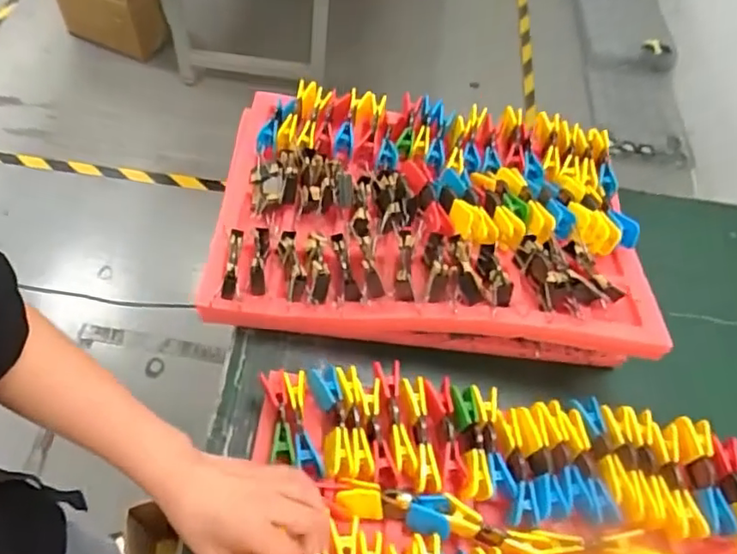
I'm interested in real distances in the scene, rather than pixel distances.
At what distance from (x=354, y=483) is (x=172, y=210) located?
136.0 cm

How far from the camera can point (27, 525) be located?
18.45 inches

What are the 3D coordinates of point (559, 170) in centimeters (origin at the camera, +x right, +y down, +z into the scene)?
(24.6, -13.9, 76.3)

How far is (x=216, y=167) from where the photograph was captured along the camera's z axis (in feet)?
5.68

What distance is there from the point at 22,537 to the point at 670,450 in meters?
0.60

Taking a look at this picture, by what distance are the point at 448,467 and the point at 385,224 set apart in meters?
0.27

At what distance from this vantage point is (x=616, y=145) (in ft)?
6.35

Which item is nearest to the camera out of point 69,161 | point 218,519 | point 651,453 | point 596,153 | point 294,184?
point 218,519

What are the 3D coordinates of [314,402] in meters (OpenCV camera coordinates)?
(-0.060, 0.134, 0.635)

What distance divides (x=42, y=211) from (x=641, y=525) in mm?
1767

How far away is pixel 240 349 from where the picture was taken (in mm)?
667

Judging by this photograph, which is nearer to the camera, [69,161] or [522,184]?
[522,184]

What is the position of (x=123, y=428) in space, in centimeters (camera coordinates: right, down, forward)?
(-18.4, 11.2, 42.7)

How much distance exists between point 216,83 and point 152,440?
1.73 m

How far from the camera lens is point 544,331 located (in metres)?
0.61

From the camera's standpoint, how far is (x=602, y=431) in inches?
24.83

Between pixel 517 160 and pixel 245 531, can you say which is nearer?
pixel 245 531

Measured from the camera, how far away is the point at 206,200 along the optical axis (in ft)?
5.57

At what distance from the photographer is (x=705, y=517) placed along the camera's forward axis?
0.61 metres

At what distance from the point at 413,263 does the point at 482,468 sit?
224 mm

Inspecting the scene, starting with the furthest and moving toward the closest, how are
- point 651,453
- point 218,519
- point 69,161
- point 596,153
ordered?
1. point 69,161
2. point 596,153
3. point 651,453
4. point 218,519

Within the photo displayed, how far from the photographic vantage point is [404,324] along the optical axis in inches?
24.51

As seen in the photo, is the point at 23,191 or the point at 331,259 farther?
the point at 23,191
